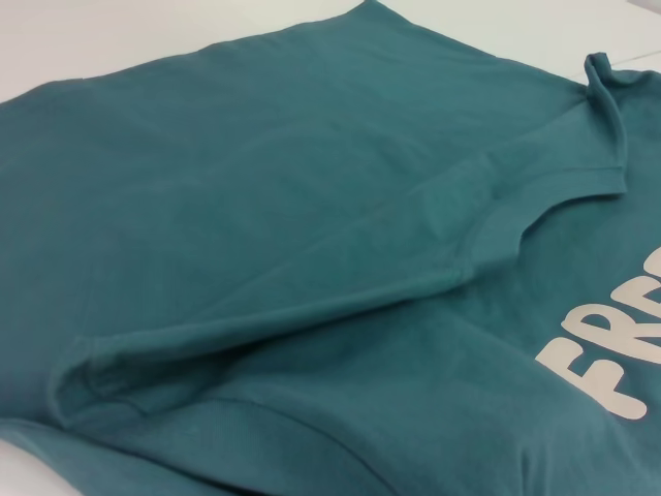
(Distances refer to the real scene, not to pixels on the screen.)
Point x=548, y=273 and point x=503, y=283 are 3.0 centimeters apart.
Along the camera's viewing axis, point x=548, y=273 is 33.7 centimeters out.
The distance from the camera to point x=559, y=460 is 24.1 centimeters.
Between point x=431, y=233 and point x=278, y=466, the lens is nearest to point x=278, y=466.
The photo places point x=154, y=313 at a depth of 28.2 centimeters.
The distance between the lens and point x=503, y=283 is 32.6 centimeters.
From where the picture was taken, point x=205, y=225 is about 33.6 centimeters away.
